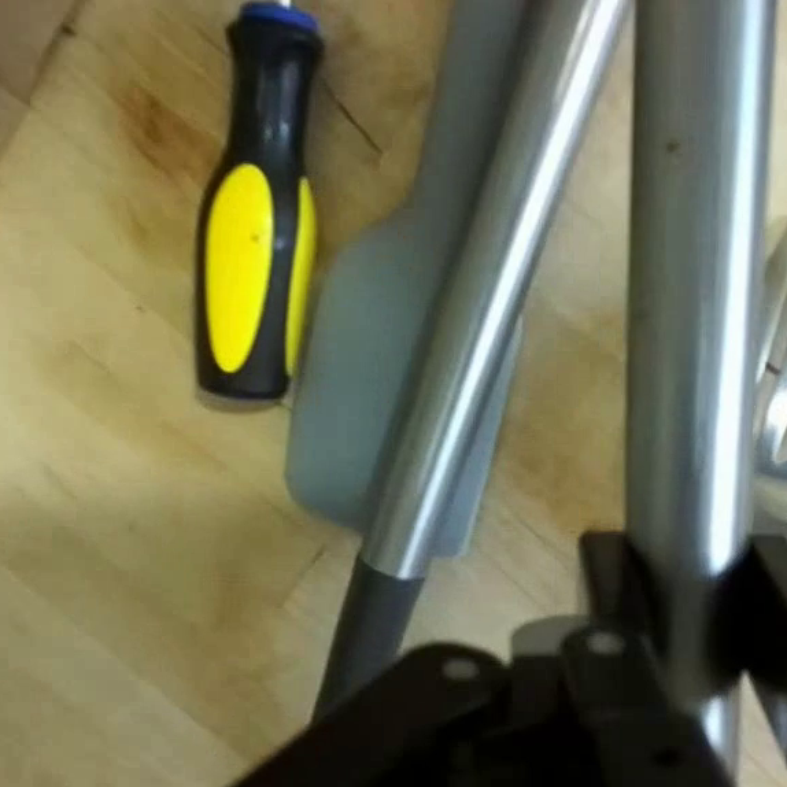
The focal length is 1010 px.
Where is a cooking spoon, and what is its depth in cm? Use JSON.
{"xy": [701, 302], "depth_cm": 14.7}
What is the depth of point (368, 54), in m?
0.250
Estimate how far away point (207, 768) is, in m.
0.292
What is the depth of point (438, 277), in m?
0.250
